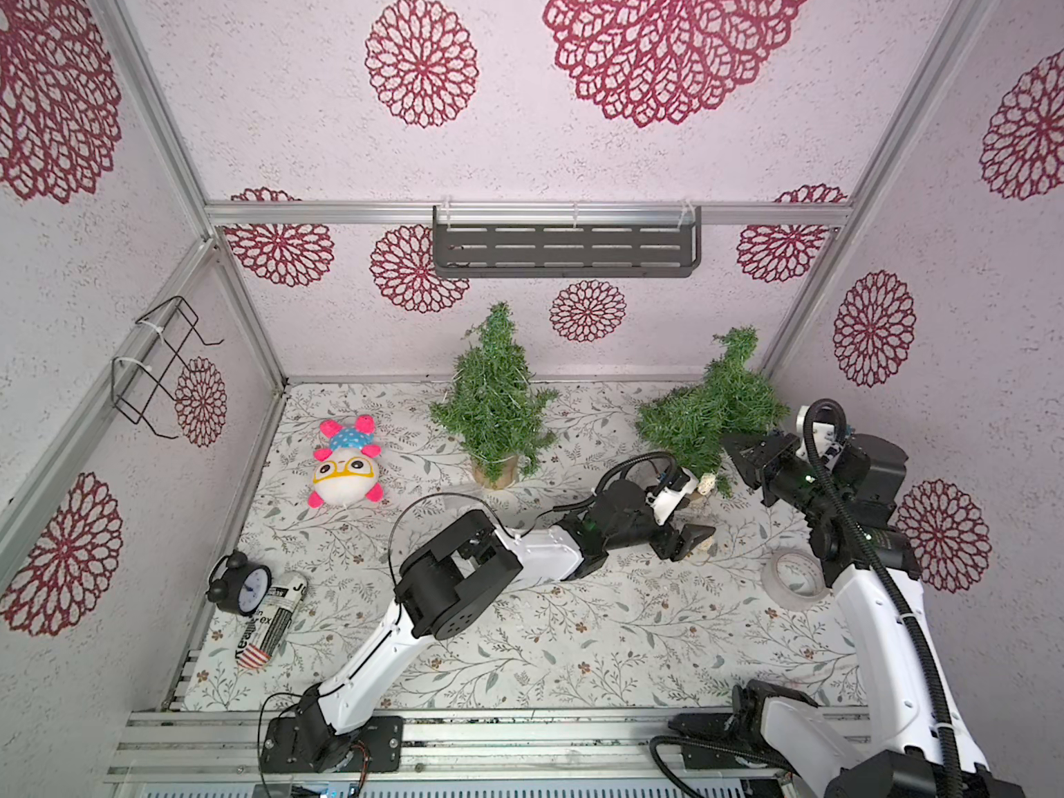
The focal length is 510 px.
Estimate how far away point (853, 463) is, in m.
0.570
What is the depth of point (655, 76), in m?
0.796
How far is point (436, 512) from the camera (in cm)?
100.6
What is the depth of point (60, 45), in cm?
65.4
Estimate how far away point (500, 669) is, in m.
0.823
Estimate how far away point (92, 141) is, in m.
0.705
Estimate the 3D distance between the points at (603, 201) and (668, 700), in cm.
85.5
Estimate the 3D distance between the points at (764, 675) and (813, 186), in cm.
85.4
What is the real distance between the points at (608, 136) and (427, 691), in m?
0.952
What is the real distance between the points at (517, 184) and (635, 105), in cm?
22.5
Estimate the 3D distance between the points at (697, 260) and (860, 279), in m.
0.326
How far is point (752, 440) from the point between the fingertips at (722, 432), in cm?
4.5
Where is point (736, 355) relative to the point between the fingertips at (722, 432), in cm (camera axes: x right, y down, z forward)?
3.1, -11.5, 2.1
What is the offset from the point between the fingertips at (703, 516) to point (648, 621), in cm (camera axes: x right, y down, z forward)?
-9.1, 18.0, 0.9
